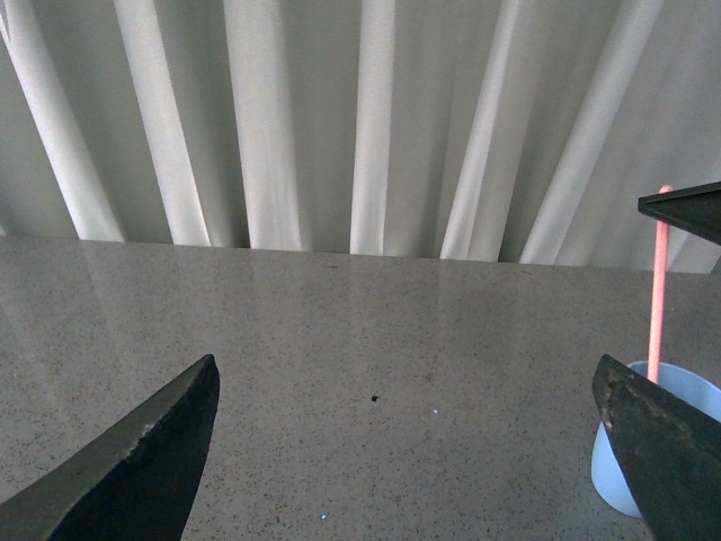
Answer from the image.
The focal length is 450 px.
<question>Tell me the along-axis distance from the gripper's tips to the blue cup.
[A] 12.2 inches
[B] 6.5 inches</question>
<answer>B</answer>
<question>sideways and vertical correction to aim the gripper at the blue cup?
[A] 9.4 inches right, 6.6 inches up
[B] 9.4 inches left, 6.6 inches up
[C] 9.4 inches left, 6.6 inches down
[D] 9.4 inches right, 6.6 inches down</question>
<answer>D</answer>
